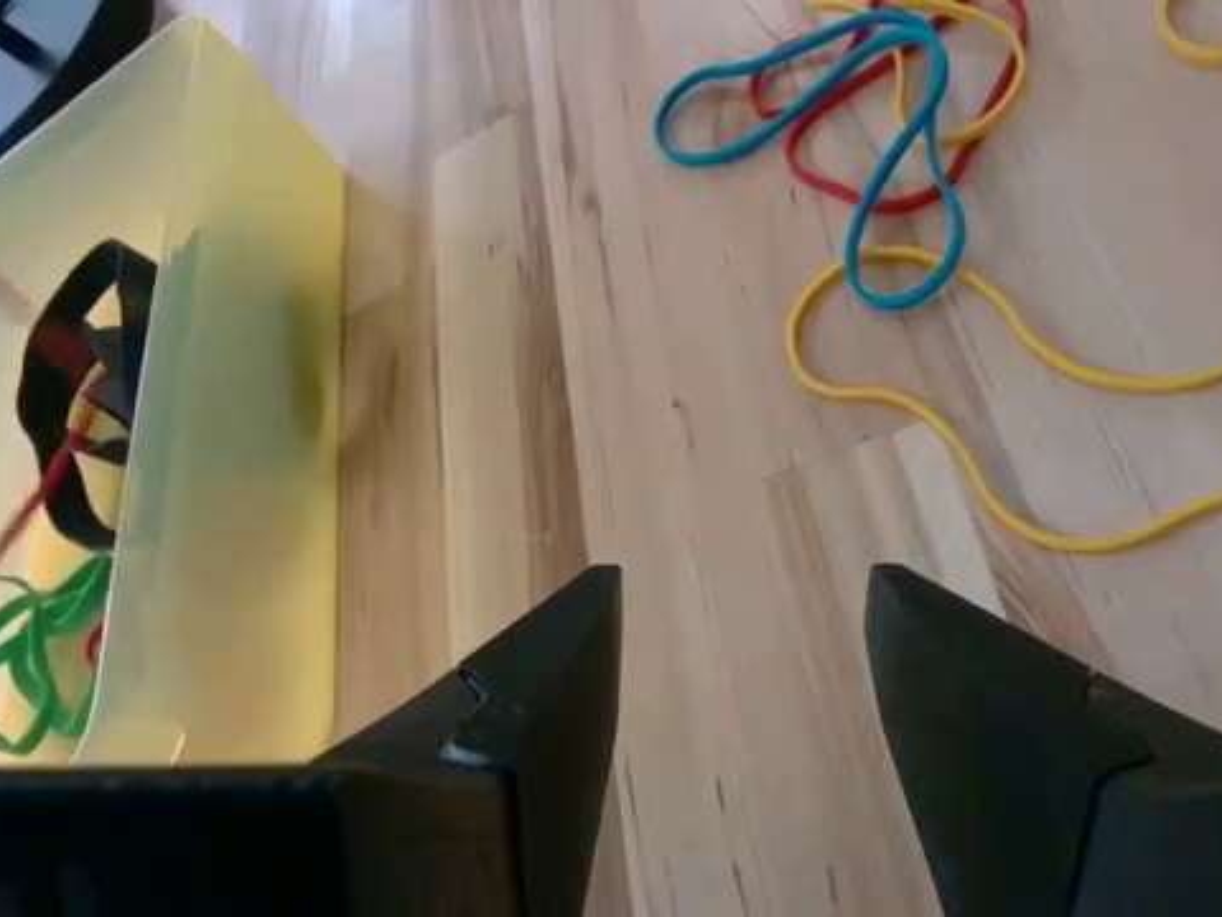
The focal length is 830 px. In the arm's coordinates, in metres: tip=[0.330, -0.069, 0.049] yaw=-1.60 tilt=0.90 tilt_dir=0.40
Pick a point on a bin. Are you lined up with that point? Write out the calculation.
Bin: pixel (19, 472)
Spot straight below the gripper: (881, 683)
Gap right in the image ≈ -0.328 m
Gap up in the image ≈ 0.107 m
Image right, in the arm's axes = (cos(yaw), sin(yaw)) = (cos(-1.60), sin(-1.60)) = (-0.029, -1.000)
Image up, in the arm's axes = (-sin(yaw), cos(yaw)) = (1.000, -0.029)
Move = gap right × image right + gap up × image up = -0.328 × (-0.029, -1.000) + 0.107 × (1.000, -0.029) = (0.117, 0.325) m
New position = tip + move = (0.330, -0.069) + (0.117, 0.325) = (0.447, 0.256) m
Distance to move = √(0.117² + 0.325²) = 0.345 m
Lined up (within 0.02 m)? 0.345 ≥ 0.02, so no
